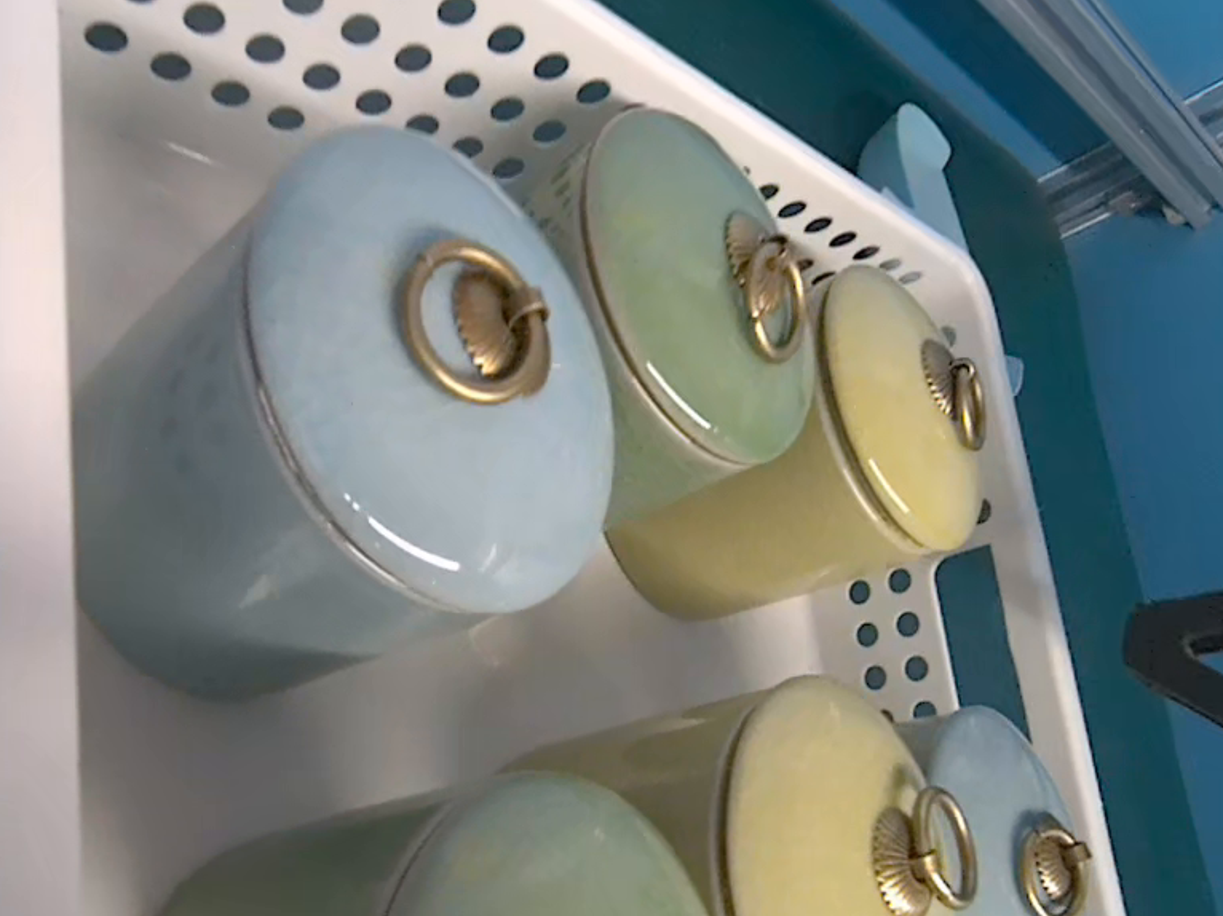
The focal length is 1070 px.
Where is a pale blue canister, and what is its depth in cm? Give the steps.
Pixel: (340, 426)
Edge pixels: (253, 211), (396, 646)
Span in the image = sqrt((396 - 253)^2 + (646 - 211)^2) = 458 px
Real span ≈ 6.6 cm
Depth = focal length * real span / span in the image = 1070 * 6.6 / 458 = 15.4 cm
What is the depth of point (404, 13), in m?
0.224
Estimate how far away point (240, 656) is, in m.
0.198
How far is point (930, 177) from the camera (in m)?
0.528
